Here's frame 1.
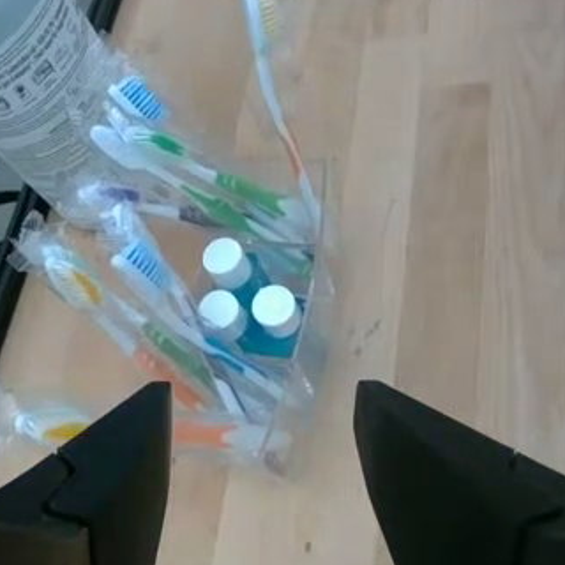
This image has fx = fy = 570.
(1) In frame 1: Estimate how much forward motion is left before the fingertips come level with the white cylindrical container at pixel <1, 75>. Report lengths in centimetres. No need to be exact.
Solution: About 24 cm
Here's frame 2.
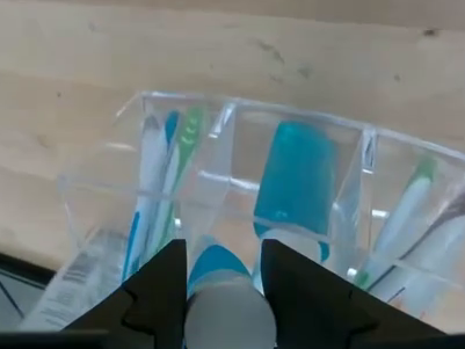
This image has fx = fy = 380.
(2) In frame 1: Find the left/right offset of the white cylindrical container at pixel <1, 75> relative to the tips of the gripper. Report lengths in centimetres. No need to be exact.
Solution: 13 cm left
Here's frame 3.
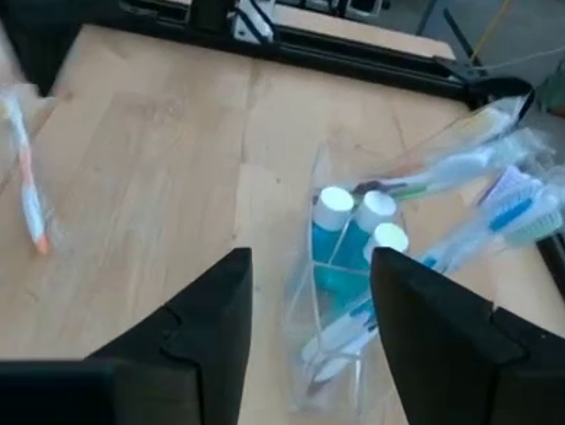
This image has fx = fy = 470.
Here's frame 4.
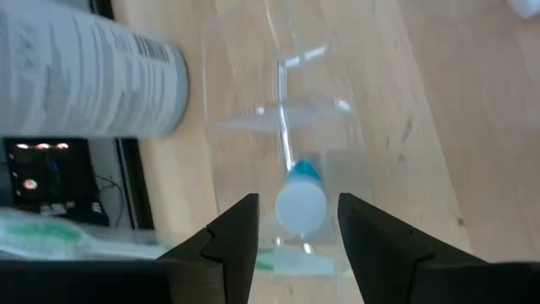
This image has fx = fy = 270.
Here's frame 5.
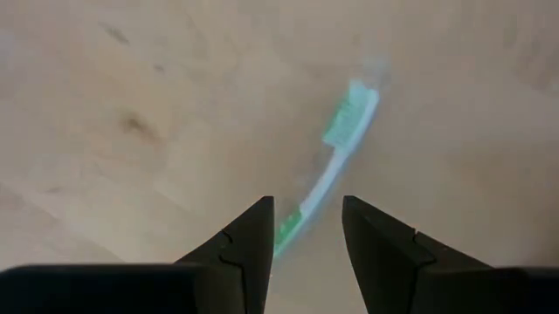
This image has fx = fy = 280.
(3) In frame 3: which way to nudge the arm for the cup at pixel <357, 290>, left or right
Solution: Right
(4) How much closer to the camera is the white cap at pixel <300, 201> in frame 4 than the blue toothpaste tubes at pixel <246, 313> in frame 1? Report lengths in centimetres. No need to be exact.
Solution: 20 cm
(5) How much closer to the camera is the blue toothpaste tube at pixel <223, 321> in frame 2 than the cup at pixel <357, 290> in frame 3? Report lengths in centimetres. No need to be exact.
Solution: 20 cm
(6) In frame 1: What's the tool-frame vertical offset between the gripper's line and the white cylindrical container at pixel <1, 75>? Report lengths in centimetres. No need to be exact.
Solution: 7 cm up
